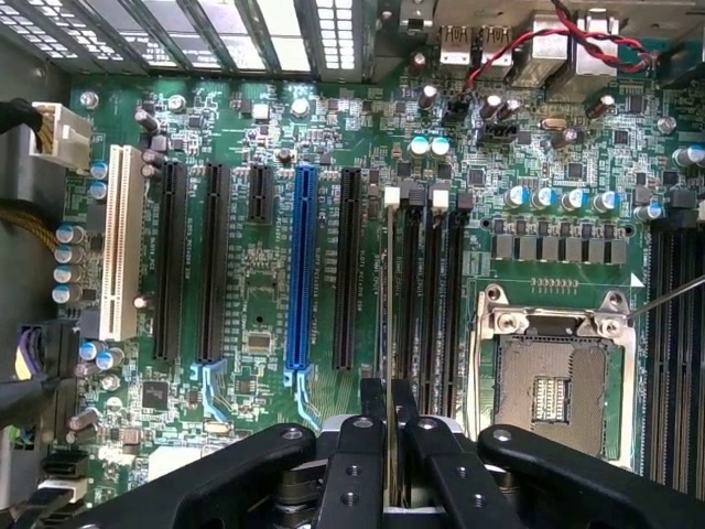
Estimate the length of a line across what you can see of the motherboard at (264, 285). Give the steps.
Actual span ≈ 27.2 cm
Edges: (55, 291), (647, 276)
Span in the image = √((647 − 55)² + (291 − 276)²) = 592 px
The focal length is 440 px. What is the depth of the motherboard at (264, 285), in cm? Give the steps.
Depth = focal length × actual span / span in the image = 440 × 27.2 / 592 = 20.2 cm
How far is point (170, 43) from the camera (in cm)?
17.8
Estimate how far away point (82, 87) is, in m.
0.205
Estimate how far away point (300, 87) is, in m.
0.204
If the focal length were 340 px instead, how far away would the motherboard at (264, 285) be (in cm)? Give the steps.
Depth = focal length × actual span / span in the image = 340 × 27.2 / 592 = 15.6 cm
